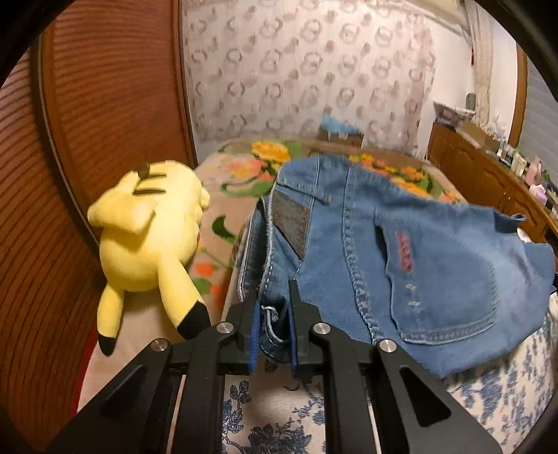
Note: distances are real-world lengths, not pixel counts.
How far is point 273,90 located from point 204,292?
171.3 centimetres

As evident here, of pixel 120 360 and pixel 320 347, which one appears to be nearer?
pixel 320 347

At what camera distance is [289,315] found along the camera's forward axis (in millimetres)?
86

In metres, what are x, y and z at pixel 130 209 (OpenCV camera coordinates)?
(-0.250, -0.046, 0.314)

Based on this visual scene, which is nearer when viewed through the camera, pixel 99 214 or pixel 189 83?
pixel 99 214

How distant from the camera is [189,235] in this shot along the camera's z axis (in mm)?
429

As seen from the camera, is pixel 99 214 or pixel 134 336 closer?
pixel 99 214

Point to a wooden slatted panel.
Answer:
[87,122]

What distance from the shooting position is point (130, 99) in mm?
470

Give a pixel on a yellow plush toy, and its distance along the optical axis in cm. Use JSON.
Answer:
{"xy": [150, 240], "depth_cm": 34.0}

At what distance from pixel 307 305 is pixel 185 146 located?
104.9 centimetres

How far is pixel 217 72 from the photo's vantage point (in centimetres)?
137.8

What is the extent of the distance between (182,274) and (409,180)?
110.7 cm

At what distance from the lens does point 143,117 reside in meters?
0.566

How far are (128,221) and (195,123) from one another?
179.0 cm

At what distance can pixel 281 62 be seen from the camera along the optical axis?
1.332 m

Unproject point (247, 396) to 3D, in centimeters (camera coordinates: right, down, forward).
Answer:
(-2.0, 11.8, 12.5)

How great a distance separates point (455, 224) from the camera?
22.4 cm

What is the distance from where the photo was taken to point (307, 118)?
1660 millimetres
